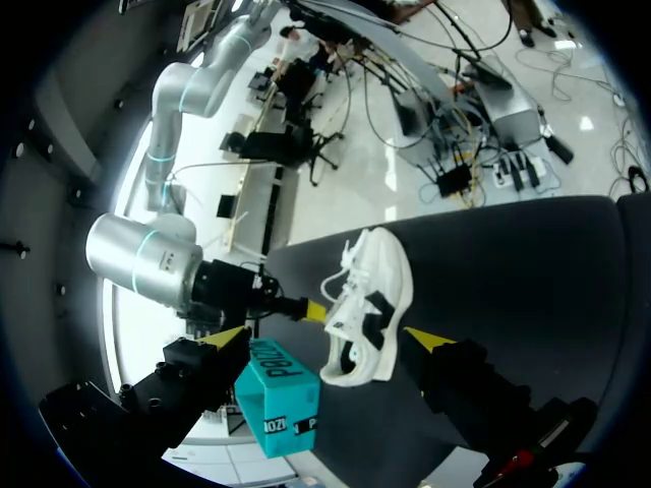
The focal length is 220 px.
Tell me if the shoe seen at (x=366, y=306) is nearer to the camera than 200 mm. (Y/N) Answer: N.
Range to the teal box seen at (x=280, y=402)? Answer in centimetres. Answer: The camera is 42.7 cm from the teal box seen at (x=280, y=402).
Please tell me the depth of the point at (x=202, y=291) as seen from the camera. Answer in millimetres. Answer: Somewhere near 234 mm.
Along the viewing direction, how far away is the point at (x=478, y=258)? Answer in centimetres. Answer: The depth is 25.2 cm.
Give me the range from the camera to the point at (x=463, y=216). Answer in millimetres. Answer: Depth: 281 mm.
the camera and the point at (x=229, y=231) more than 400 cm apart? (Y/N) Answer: N.
